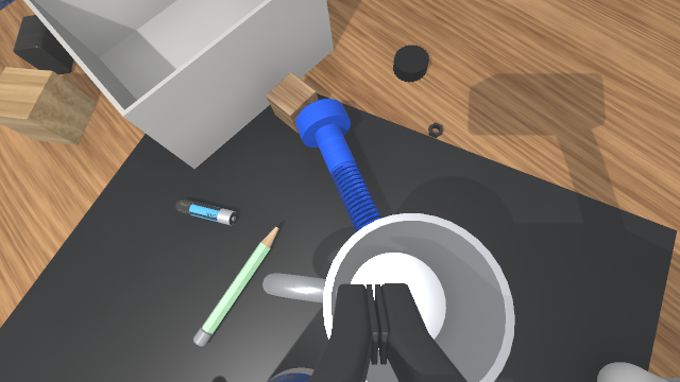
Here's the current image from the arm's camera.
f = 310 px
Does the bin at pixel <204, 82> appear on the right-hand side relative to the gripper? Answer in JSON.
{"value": false}
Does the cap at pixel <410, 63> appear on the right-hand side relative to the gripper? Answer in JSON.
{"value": true}
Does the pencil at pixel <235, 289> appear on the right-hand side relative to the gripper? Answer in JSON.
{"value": false}
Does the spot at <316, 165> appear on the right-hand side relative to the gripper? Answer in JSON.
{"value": false}
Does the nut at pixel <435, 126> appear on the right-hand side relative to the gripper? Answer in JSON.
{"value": true}
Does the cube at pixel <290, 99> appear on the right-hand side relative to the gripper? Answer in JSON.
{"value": false}
